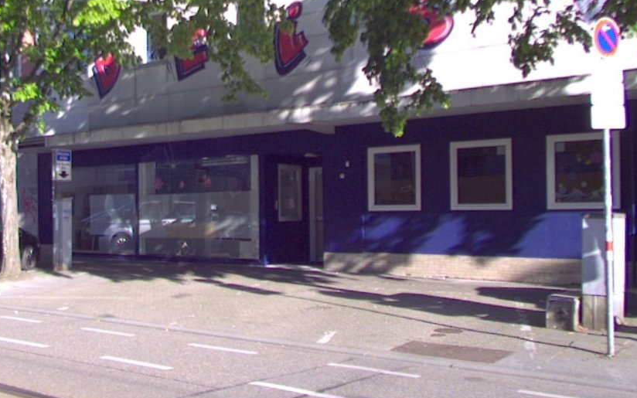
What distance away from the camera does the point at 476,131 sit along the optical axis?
599 inches

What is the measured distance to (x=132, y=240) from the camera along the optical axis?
20402 millimetres

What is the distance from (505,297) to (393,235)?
343 cm

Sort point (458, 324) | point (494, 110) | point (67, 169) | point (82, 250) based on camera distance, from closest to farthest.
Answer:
point (458, 324) → point (494, 110) → point (67, 169) → point (82, 250)

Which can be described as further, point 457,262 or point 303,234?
point 303,234

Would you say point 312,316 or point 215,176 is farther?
point 215,176

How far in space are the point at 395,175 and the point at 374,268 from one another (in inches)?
101

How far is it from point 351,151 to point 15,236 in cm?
744

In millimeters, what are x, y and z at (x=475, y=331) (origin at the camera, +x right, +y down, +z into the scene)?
(1905, 1603, 10031)

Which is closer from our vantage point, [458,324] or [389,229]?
[458,324]

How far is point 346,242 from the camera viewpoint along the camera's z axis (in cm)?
1671

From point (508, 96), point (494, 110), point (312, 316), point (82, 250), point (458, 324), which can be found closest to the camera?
point (458, 324)

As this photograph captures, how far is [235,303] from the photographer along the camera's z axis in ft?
42.1

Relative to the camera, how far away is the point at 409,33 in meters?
10.6

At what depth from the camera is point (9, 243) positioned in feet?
51.4

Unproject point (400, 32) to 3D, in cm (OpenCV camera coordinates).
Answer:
(107, -219, 1069)

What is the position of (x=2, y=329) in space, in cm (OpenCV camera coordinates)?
(-446, 180, 1043)

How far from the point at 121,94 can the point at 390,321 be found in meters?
12.2

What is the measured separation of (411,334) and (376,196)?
6891mm

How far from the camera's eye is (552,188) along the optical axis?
1456 cm

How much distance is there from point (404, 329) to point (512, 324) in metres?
1.33

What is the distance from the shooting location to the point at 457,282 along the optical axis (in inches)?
601

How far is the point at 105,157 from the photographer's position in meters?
20.8
